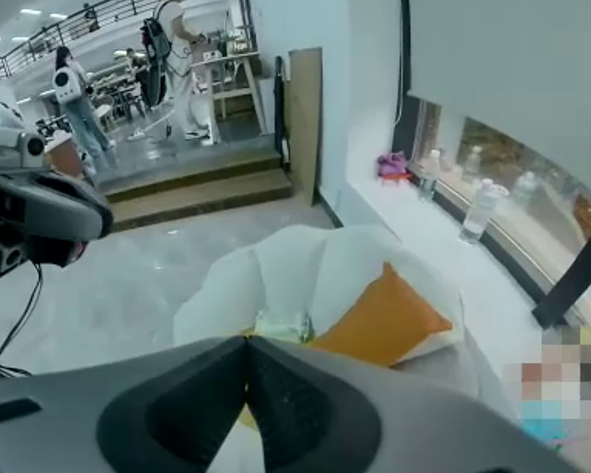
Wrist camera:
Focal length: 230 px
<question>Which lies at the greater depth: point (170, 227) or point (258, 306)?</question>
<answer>point (170, 227)</answer>
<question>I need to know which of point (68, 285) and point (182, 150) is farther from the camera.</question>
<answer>point (182, 150)</answer>
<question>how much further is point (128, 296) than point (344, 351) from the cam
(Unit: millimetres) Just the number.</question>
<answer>517</answer>
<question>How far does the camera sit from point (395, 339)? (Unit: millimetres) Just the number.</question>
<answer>492</answer>
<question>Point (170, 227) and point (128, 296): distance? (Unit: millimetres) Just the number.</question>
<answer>600</answer>
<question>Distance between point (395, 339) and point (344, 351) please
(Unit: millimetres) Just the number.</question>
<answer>149</answer>
